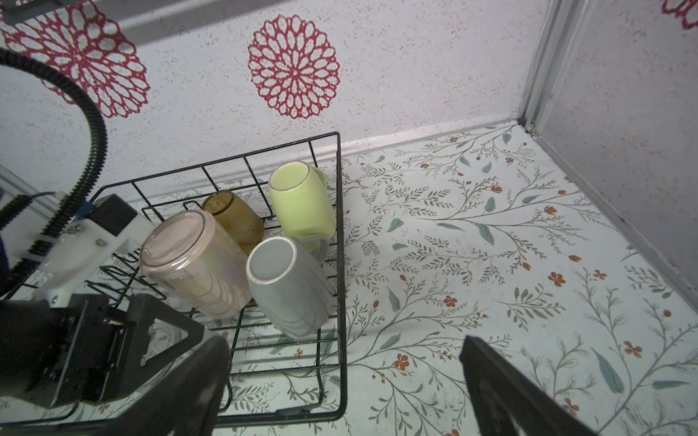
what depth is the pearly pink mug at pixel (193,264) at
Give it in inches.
9.9
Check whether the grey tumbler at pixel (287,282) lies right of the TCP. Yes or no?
No.
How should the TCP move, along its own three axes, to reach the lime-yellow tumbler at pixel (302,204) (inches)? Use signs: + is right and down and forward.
[-2.1, 1.7, 8.7]
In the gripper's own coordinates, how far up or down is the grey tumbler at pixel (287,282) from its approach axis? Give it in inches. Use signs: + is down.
2.8
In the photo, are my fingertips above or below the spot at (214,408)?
Above.
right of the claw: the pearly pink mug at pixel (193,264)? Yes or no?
No.
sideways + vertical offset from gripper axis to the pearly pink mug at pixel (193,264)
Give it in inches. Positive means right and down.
[-6.1, 2.8]
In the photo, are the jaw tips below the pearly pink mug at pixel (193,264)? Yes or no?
Yes.
